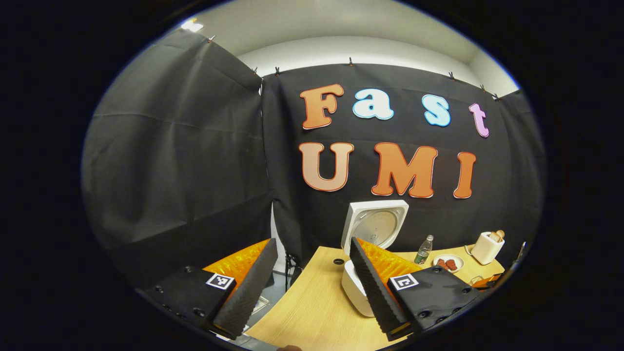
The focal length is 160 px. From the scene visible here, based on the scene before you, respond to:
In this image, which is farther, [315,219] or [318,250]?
[315,219]

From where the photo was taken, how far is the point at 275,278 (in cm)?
116.2

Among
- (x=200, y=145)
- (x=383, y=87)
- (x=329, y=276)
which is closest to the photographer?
(x=200, y=145)

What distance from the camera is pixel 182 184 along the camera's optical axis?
0.404 meters

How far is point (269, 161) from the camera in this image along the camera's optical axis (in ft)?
3.193

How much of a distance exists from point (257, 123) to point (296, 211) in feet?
2.340

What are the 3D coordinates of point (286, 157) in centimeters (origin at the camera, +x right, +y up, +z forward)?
(-15.8, 13.4, 96.8)

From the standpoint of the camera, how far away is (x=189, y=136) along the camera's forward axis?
440mm

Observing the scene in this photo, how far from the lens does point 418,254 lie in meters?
0.485

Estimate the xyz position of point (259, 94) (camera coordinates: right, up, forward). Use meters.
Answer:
(-0.382, 0.677, 0.947)

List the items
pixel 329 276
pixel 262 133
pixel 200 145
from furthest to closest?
pixel 262 133, pixel 329 276, pixel 200 145

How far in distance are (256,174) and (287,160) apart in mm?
224

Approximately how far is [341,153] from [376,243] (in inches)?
21.07

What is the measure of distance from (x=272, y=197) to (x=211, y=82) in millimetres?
874

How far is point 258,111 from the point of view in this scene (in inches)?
36.57

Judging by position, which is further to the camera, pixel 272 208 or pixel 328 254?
pixel 272 208

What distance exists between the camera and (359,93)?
75.5 centimetres

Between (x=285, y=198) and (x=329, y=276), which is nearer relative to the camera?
(x=329, y=276)

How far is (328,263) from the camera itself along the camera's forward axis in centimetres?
67.6

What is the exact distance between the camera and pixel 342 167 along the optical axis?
81.7 cm

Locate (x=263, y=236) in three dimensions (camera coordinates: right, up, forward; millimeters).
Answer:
(-304, -434, 886)

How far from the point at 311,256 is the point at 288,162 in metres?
0.801

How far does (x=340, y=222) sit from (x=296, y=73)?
3.826ft
